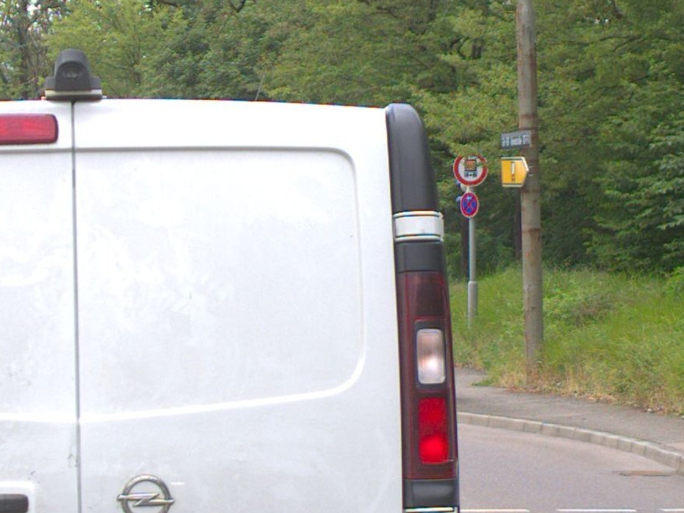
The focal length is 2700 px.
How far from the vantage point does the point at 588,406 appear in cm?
2851

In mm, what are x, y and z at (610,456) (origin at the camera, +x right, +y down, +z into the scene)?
(2251, 1673, 22825)

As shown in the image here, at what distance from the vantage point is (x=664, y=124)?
39.2 metres

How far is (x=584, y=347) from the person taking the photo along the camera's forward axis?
32.3 metres

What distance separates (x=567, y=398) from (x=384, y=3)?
35.0m

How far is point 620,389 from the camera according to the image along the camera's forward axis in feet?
97.7

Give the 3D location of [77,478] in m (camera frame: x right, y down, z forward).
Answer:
(-0.59, 0.50, 6.04)

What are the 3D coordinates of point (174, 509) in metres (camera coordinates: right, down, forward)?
(-0.37, 0.56, 6.02)

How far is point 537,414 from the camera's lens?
27517mm

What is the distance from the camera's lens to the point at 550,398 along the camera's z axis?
3052cm

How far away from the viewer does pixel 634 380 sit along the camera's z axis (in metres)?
28.6

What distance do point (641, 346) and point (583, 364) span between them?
12.0ft

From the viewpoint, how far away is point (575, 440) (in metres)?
25.0

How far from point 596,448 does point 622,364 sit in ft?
23.0

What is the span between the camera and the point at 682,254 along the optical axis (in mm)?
39598

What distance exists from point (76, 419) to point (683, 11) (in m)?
34.7
